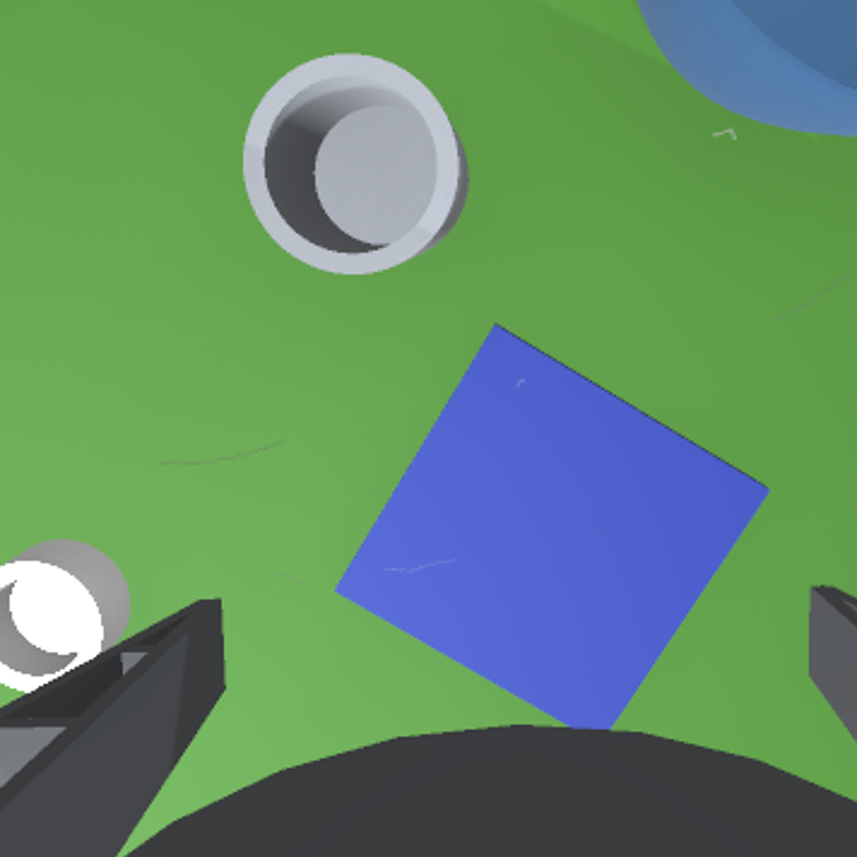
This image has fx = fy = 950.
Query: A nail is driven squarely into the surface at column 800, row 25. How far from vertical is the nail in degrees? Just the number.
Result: 0
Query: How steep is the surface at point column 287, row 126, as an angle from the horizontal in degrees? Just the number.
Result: 89
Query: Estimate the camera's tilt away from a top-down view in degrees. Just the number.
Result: 14
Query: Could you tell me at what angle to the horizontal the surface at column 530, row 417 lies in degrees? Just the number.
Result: 0
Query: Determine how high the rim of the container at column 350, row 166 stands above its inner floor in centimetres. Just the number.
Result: 4
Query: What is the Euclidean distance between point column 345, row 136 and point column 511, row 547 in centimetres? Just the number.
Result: 11
